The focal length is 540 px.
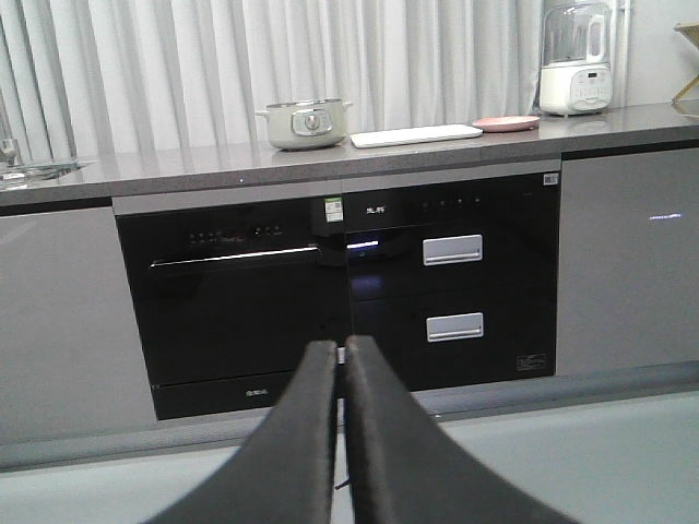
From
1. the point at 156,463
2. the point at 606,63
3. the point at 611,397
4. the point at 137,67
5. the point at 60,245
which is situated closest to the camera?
the point at 60,245

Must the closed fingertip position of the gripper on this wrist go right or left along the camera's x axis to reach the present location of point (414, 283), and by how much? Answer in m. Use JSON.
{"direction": "right", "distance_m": 0.216}

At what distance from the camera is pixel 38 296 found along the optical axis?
4.741ft

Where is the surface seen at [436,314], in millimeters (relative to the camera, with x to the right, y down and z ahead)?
(283, 223, 1552)

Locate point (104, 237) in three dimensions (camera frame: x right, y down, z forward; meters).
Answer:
(-0.607, 0.000, 1.411)

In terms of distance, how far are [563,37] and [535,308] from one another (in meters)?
1.005

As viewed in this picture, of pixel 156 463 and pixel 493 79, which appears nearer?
pixel 156 463

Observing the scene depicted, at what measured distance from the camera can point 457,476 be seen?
0.067 meters

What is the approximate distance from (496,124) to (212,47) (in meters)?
1.017

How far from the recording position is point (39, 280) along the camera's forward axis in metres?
1.432

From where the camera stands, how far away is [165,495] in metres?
1.441

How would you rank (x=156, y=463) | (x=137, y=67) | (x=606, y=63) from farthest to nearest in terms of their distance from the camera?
(x=137, y=67), (x=606, y=63), (x=156, y=463)

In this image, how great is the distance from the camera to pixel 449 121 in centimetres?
203.9

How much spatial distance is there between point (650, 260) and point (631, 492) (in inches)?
24.64

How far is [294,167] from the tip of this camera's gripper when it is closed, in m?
1.290

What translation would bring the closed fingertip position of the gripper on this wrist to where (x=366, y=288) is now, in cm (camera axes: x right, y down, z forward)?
(8.0, 11.3, 139.1)

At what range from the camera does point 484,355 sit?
1603 mm

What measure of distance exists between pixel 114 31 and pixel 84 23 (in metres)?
0.101

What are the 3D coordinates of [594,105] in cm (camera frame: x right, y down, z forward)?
(86.2, -44.4, 182.5)

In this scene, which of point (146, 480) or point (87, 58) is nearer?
point (146, 480)

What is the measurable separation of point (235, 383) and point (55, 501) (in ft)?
1.810

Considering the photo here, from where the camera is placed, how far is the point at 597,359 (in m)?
1.633

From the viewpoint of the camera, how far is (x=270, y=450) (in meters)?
0.074

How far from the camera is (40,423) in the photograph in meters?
1.561

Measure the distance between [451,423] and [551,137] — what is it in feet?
2.868

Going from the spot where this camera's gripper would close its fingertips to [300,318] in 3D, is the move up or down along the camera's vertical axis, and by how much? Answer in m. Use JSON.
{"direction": "down", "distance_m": 0.198}
